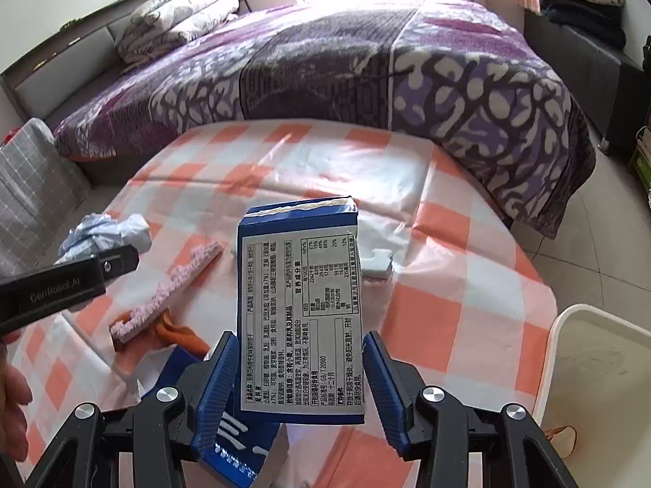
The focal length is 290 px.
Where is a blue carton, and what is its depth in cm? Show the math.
Position in the image: (299, 317)
Edges: (237, 310), (361, 310)
Span in the image = 361 - 237 = 124 px
Real span ≈ 5.1 cm
Distance = focal length * real span / span in the image = 290 * 5.1 / 124 = 11.9 cm
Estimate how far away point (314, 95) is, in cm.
38.7
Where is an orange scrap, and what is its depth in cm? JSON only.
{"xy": [176, 331], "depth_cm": 22.9}
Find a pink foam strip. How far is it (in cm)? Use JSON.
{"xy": [170, 289], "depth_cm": 25.1}
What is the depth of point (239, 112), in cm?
46.6
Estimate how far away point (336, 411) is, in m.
0.10
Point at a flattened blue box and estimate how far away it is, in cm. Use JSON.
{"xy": [235, 459], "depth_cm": 14.5}
